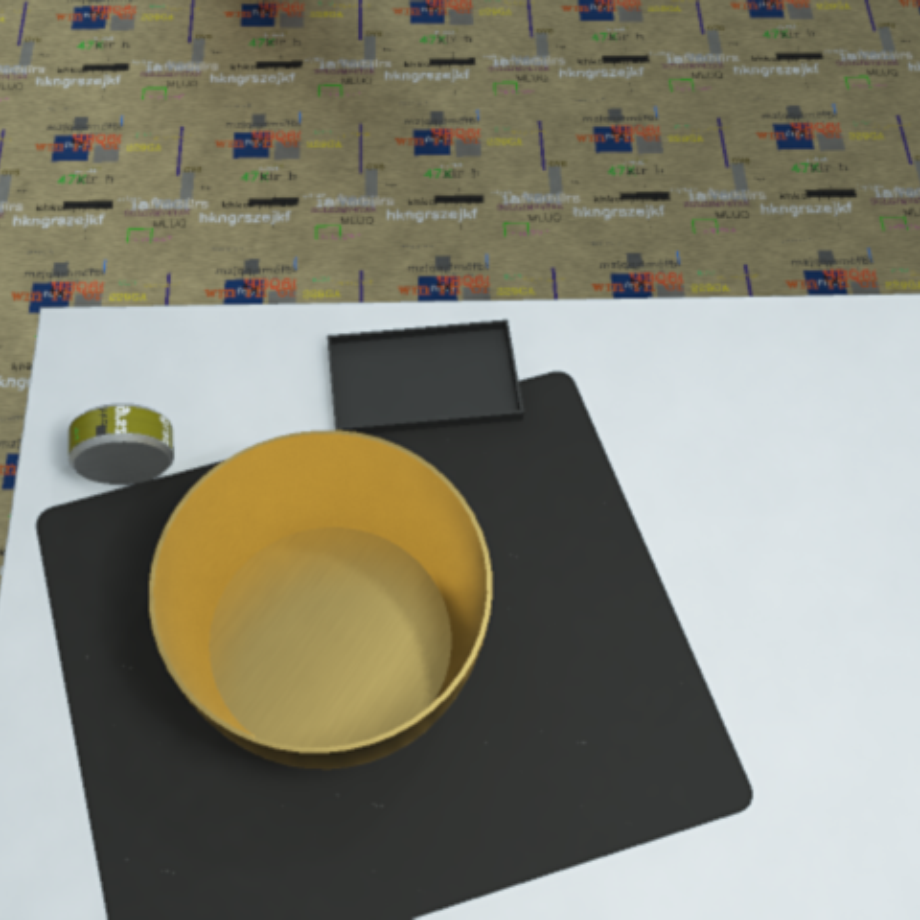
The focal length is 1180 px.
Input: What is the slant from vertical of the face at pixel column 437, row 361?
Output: Around 90°
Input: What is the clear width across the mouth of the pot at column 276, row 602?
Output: Around 23 centimeters
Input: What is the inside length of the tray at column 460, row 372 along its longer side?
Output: Around 16 centimeters
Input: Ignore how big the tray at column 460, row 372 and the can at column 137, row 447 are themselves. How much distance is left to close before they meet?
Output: Around 14 centimeters
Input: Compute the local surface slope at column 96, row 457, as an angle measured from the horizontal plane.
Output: Around 90°
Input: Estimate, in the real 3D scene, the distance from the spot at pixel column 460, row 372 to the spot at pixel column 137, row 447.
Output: Around 29 centimeters
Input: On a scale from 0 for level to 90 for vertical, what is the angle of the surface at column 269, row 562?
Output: Around 0°
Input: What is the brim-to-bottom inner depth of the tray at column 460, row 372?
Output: Around 1 centimeter
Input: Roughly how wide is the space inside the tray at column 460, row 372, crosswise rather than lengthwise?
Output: Around 9 centimeters
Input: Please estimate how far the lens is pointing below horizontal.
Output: Around 63°
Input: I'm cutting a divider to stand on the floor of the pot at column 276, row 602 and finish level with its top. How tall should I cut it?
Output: Around 13 centimeters
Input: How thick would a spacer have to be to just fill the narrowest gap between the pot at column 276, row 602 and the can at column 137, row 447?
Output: Around 8 centimeters
